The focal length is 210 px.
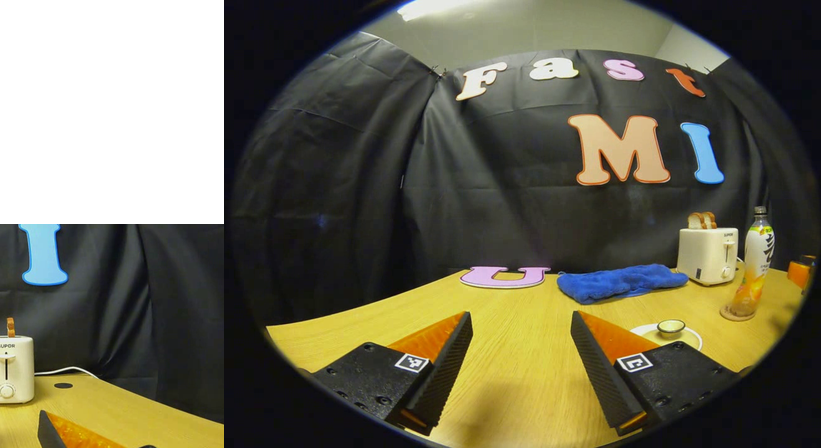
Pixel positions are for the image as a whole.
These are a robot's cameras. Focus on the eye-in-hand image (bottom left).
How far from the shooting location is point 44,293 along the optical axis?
2.204 ft

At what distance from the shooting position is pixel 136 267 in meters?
0.783

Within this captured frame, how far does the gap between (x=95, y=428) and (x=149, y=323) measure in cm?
55.8

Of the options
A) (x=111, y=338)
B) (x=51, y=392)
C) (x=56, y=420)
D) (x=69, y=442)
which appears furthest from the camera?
(x=111, y=338)

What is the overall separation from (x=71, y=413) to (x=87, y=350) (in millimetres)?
385

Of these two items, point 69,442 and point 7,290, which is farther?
point 7,290

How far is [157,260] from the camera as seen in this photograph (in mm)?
755

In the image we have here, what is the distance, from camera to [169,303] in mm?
744

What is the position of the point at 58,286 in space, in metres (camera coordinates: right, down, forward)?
(-0.185, -0.200, 0.692)

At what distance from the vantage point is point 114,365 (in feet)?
2.652

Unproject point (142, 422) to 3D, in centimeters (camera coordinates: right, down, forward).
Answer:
(8.4, 18.5, 37.4)

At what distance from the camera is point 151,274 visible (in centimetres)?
78.9

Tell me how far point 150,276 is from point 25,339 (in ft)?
1.949

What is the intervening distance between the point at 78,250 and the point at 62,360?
0.480 m

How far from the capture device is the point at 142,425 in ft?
1.182

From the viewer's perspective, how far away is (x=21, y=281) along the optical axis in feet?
2.070

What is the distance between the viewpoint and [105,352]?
78.1 centimetres

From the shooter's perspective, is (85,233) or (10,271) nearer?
(10,271)

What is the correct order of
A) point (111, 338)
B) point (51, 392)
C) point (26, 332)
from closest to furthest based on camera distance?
point (51, 392) → point (26, 332) → point (111, 338)

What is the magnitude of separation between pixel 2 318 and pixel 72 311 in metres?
0.254

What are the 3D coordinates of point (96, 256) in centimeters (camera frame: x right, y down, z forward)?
(-3.3, -34.1, 74.5)

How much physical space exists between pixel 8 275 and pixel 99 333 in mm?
415

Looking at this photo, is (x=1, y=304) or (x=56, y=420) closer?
(x=56, y=420)
